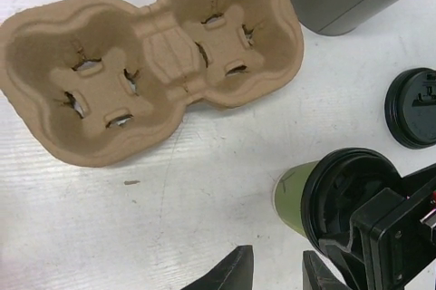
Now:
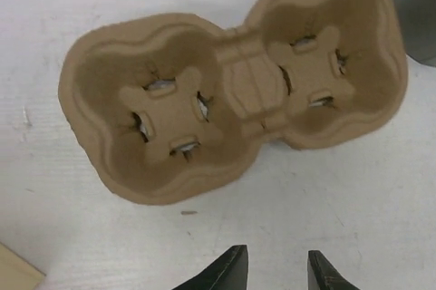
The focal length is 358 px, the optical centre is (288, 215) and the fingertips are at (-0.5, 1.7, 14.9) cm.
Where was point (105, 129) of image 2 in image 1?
[41, 101]
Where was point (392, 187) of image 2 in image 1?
[312, 142]
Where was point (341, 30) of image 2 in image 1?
[244, 7]
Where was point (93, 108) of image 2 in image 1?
[28, 83]
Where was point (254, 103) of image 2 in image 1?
[174, 69]
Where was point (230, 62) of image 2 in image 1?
[148, 36]
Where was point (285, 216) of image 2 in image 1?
[221, 177]
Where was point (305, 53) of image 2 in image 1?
[215, 30]
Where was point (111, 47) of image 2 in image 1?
[36, 27]
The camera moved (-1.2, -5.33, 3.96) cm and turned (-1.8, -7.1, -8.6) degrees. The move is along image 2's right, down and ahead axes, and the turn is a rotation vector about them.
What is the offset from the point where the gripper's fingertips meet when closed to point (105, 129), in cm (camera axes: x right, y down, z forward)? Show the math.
In image 1: (41, 101)
Lens distortion: small
Without the rotation = (41, 101) rotated by (1.8, 7.1, 8.6) degrees = (118, 66)
Shift in y = 66 - 129 = -63 px
Pixels from centre = 66 - 215 = -149 px
Depth = (focal length * move down - pixels from centre * move ahead) / shift = (358 * (-5.33) - (-149) * 3.96) / (-63) = (-1908.14 - (-590.04)) / (-63) = -1318.1 / (-63) = 20.9 cm
Right of the camera ≈ -10.8 cm
Down from the camera ≈ -5.1 cm
Offset = (right, down, depth) - fingertips = (-10.8, -5.1, 20.9) - (-0.5, 1.7, 14.9) = (-10.3, -6.8, 6.0) cm
Between the fingers? no
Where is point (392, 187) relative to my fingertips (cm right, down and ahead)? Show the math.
In image 1: (312, 142)
Lens distortion: small
Without the rotation = (312, 142) rotated by (1.8, 7.1, 8.6) degrees = (369, 137)
Shift in y = 137 - 187 = -50 px
Pixels from centre = 137 - 215 = -78 px
Depth = (focal length * move down - pixels from centre * move ahead) / shift = (358 * (-5.33) - (-78) * 3.96) / (-50) = (-1908.14 - (-308.88)) / (-50) = -1599.26 / (-50) = 32.0 cm
Right of the camera = (x - centre x) * depth / focal length = (392 - 288) * 32.0 / 358 = 9.3 cm
Down from the camera = (y - centre y) * depth / focal length = (187 - 215) * 32.0 / 358 = -2.5 cm
Offset = (right, down, depth) - fingertips = (9.3, -2.5, 32.0) - (-0.5, 1.7, 14.9) = (9.8, -4.2, 17.1) cm
Between the fingers? no
